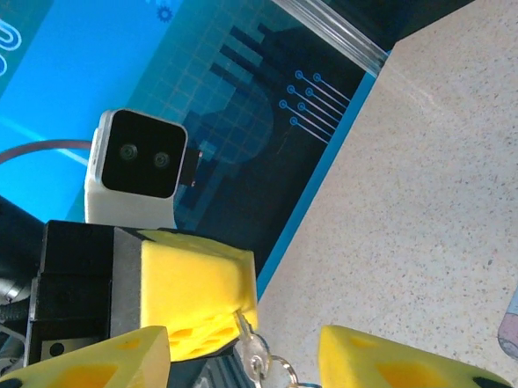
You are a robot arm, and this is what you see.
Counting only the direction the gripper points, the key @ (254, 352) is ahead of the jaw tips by 0.7 cm.
